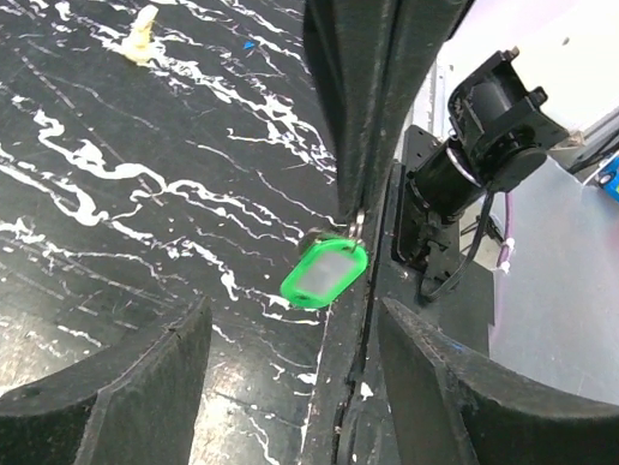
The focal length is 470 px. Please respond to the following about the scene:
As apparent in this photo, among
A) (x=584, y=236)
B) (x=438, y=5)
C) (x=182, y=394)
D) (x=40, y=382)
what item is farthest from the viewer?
(x=584, y=236)

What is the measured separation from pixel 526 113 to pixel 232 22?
12.00 inches

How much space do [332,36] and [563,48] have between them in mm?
262

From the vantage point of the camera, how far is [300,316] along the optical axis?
0.333 meters

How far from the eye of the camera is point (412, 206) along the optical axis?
0.455m

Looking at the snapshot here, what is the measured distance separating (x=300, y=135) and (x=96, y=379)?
38.2cm

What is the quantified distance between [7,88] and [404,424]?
1.122ft

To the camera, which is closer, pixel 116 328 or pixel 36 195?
pixel 116 328

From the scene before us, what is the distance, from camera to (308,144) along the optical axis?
44.0 centimetres

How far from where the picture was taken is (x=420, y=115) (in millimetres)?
568

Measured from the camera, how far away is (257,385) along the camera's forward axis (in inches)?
11.42

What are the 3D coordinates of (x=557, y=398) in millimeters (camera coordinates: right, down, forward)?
(38, 25, 71)

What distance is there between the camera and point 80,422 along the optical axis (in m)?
0.059

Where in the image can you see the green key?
(324, 270)

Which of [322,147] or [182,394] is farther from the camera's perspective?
[322,147]

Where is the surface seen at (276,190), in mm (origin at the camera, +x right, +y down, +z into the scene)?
(-27, -34, 388)

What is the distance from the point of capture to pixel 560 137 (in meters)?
0.379

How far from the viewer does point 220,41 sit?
0.460 metres
